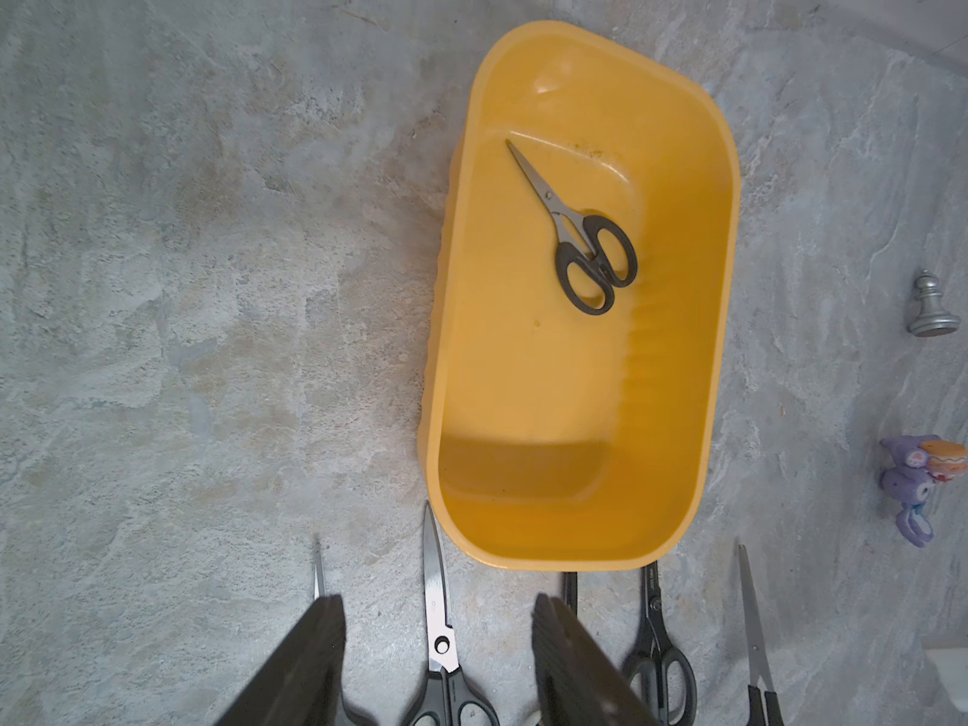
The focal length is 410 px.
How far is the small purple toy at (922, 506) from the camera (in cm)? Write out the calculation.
Physical size: about 9.5 cm
Opposite edges: (922, 547), (923, 436)
Size in pixels = sqrt((923 - 922)^2 + (547 - 436)^2) = 111 px
Distance = focal length * physical size / size in pixels = 410 * 9.5 / 111 = 35.1 cm
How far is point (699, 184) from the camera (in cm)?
23.8
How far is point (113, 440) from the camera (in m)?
0.196
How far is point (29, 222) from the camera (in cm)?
18.2
